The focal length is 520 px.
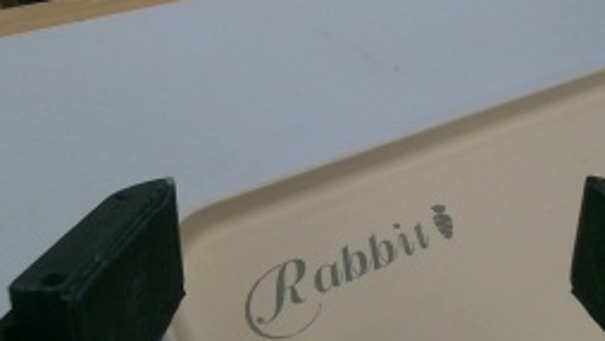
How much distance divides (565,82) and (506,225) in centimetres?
11.8

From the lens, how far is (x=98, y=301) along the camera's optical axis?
2.71 inches

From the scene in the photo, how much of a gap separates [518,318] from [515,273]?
0.022 meters

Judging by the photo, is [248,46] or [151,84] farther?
[248,46]

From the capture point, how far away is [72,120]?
0.988 feet

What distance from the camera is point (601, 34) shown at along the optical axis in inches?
14.20

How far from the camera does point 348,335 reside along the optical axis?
194 mm

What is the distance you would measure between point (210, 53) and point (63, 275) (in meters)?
0.301

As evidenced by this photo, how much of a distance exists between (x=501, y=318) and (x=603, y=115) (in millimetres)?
159

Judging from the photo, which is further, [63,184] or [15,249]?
[63,184]

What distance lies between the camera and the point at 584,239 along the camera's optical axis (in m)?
0.095

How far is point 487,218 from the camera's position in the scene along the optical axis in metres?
0.235

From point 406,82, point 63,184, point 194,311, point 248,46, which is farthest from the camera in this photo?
point 248,46

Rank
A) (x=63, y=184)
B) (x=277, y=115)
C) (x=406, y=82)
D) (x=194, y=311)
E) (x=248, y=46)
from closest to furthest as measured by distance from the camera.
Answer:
(x=194, y=311)
(x=63, y=184)
(x=277, y=115)
(x=406, y=82)
(x=248, y=46)

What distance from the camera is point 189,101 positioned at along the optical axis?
12.27 inches

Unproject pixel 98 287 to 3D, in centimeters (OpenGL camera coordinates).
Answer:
(-2.7, -1.5, -6.9)

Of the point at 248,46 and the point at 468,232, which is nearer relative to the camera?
the point at 468,232

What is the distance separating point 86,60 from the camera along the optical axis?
350 millimetres

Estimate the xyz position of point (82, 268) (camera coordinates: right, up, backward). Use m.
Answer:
(-0.029, -0.013, -0.068)

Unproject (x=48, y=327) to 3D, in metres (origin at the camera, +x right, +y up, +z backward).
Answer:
(-0.031, -0.019, -0.064)

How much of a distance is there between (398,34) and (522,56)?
0.280 ft

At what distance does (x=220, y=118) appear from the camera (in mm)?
299

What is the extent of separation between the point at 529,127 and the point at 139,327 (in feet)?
0.843
